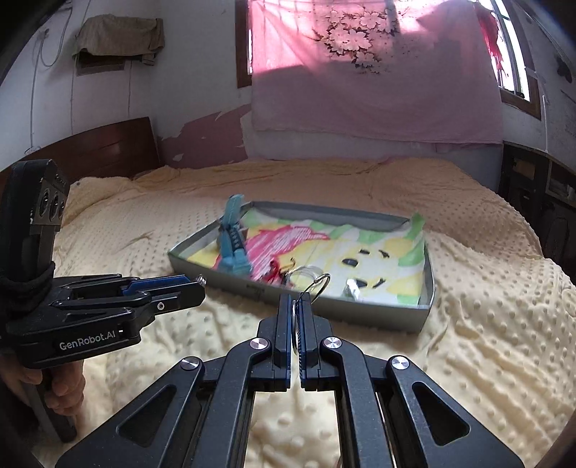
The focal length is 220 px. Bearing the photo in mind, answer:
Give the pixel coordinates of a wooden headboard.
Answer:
(107, 147)

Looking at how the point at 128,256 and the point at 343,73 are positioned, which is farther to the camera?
the point at 343,73

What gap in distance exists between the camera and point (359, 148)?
0.977 metres

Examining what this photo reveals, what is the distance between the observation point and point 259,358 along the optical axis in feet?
0.222

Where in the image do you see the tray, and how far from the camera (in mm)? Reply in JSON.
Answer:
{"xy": [396, 317], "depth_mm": 180}

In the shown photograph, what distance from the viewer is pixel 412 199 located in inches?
21.41

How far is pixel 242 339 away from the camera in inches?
7.30

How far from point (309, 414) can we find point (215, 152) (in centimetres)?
149.2

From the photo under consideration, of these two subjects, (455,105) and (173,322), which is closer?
(173,322)

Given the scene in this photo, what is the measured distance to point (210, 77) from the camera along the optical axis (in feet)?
3.449

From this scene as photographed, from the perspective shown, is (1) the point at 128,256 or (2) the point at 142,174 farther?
(2) the point at 142,174

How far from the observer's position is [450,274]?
0.762 ft

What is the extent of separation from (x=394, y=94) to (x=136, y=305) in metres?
1.134

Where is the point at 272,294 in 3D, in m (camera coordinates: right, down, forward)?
(-0.018, 0.053, 0.225)

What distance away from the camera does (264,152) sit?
119.4cm

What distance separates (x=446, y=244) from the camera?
0.307m

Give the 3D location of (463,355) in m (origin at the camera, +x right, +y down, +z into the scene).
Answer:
(0.164, 0.107, 0.140)

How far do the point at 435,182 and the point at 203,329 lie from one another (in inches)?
28.04

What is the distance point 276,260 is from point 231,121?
1.190 m
